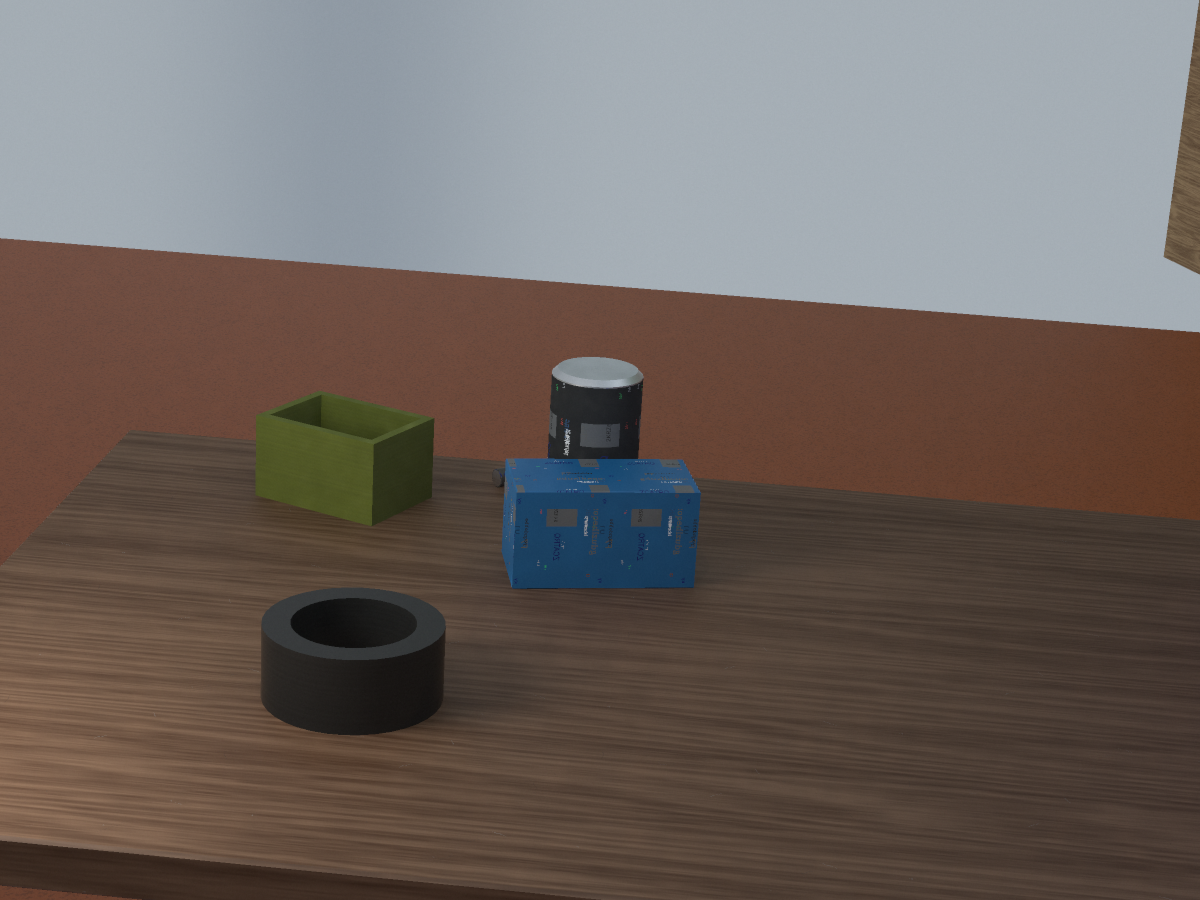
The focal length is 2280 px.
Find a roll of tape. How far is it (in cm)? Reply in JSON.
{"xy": [352, 676], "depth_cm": 131.9}
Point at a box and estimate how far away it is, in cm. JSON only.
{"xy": [600, 523], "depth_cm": 155.1}
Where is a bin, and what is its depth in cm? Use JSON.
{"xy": [344, 460], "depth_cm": 165.3}
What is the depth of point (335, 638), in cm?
140.9
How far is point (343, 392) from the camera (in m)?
5.086
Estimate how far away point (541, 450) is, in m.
4.781
